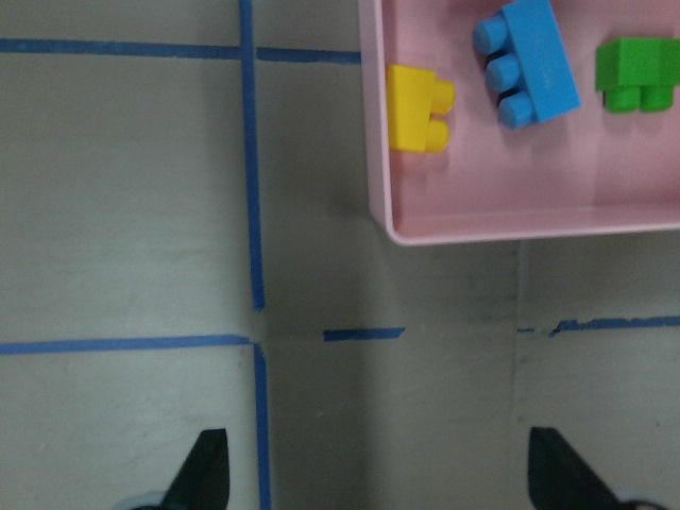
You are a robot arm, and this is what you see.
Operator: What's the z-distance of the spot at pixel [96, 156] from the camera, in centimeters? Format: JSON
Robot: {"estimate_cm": 38.9}
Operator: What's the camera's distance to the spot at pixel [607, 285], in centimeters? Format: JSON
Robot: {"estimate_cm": 47.2}
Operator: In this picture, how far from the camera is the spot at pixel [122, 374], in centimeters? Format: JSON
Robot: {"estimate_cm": 42.3}
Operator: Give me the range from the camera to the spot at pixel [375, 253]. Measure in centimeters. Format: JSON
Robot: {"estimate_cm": 43.5}
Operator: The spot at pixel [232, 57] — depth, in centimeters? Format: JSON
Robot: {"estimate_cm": 38.9}
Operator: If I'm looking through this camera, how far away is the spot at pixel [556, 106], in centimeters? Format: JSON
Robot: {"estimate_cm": 40.5}
